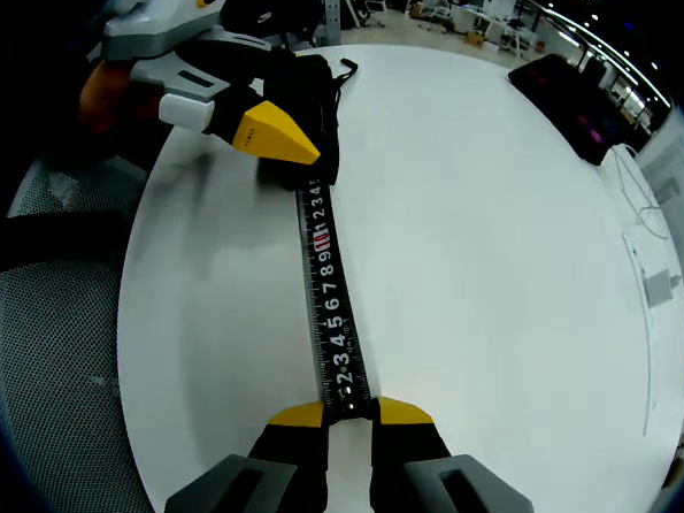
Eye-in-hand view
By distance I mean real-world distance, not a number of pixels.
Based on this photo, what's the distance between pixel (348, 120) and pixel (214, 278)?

18.3 centimetres

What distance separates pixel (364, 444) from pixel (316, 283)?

9.7 centimetres

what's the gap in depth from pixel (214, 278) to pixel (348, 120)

5.7 centimetres

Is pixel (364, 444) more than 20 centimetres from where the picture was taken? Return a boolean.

False

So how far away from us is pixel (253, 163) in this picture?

19.5 centimetres

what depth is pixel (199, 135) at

23.0 centimetres

